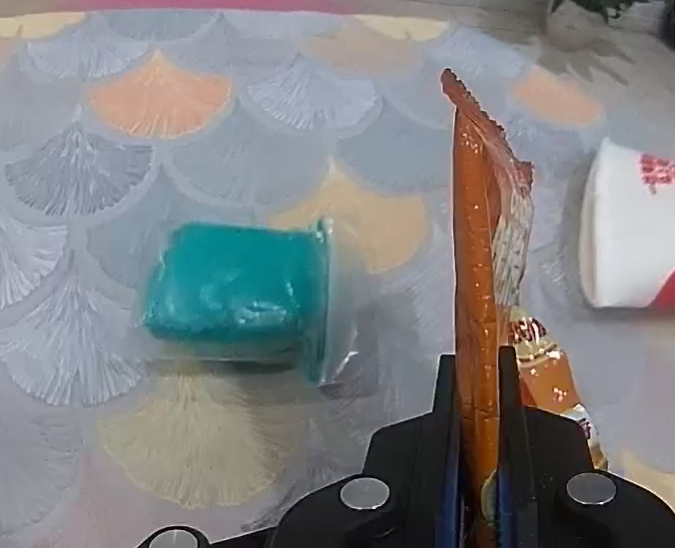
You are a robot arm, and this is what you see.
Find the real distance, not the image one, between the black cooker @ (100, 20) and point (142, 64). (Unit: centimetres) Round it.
No black cooker in view

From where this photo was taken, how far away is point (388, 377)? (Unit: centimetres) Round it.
19

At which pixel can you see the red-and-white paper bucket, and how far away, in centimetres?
(665, 229), 21 centimetres

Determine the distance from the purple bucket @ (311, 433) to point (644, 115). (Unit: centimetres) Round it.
Purple bucket not found

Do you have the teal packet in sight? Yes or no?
Yes

